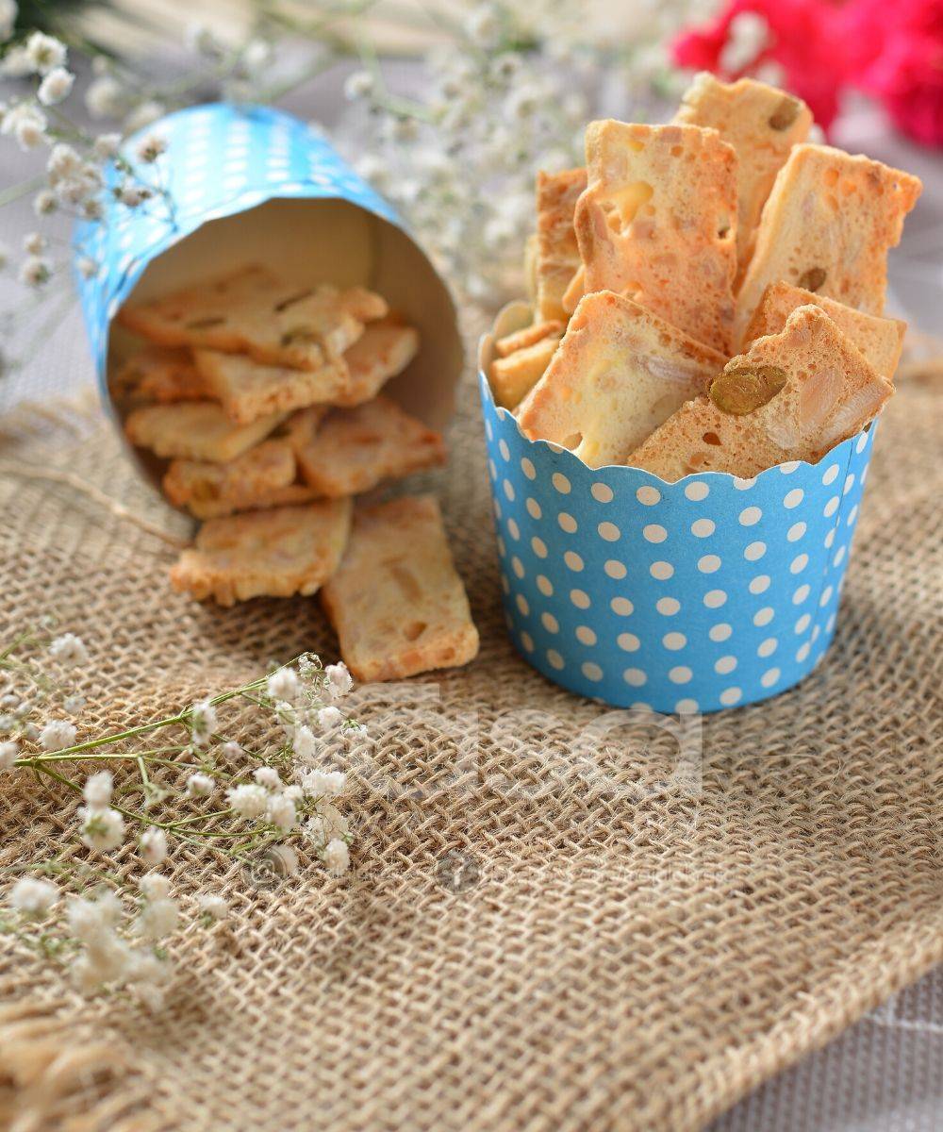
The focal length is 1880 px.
Can you tell how far the blue polka dot paper cup at (670, 568) is from the camera? A rough figure will do.
30 centimeters.
